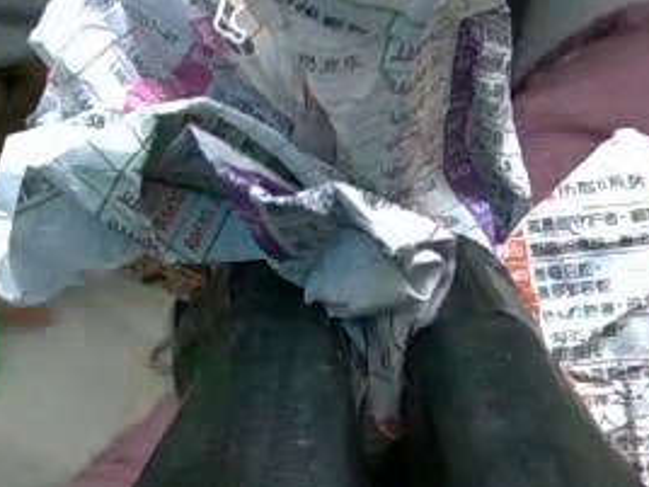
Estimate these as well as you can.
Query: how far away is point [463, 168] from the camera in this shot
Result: Depth: 10.0cm.
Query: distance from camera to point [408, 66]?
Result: I'd say 8.0cm.
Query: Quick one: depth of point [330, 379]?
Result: I'd estimate 6.9cm.
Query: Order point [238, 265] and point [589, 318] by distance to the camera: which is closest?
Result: Going with point [238, 265].
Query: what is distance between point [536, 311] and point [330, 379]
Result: Just about 4.7cm.
